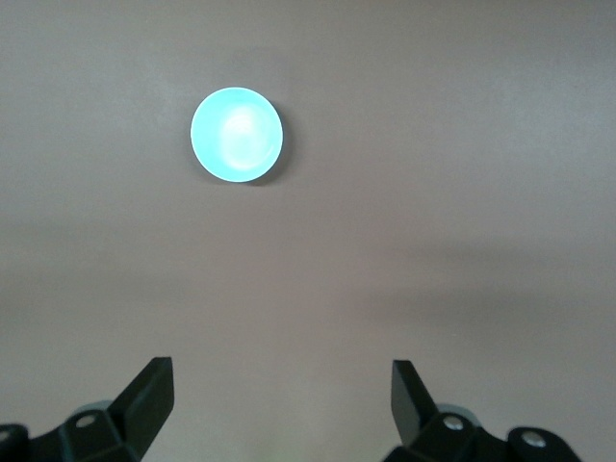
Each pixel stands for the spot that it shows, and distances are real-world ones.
The segment joining the point at (48, 38) and the point at (564, 245) has a length of 77.5 cm.
Looking through the camera, the point at (564, 245) is about 53.2 cm away.
The vector from the point at (307, 133) to the point at (98, 424) has a length of 45.7 cm.
Comparing how far the point at (350, 265) and the point at (98, 424) are from the camera, the farther is the point at (350, 265).
In this image, the depth of the point at (215, 295) is roughly 56.6 cm.
The distance between the lens and the point at (84, 255) is 56.0 cm.
